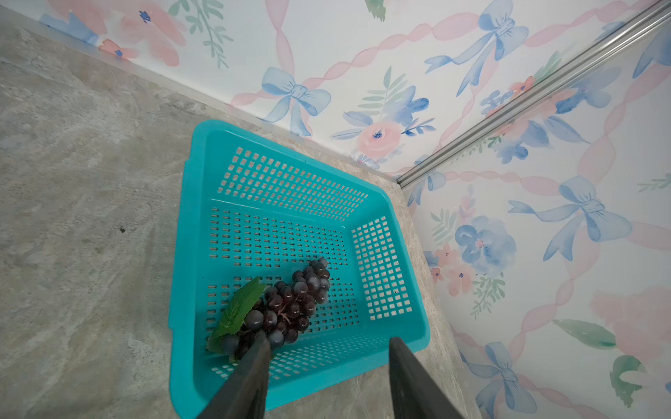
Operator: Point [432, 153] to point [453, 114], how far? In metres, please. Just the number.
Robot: 0.147
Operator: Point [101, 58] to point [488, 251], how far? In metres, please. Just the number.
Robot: 0.853
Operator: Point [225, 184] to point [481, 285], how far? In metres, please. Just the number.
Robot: 0.676
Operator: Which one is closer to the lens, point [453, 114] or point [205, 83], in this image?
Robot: point [205, 83]
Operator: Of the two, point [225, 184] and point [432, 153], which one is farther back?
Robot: point [432, 153]
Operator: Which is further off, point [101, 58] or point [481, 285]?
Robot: point [481, 285]
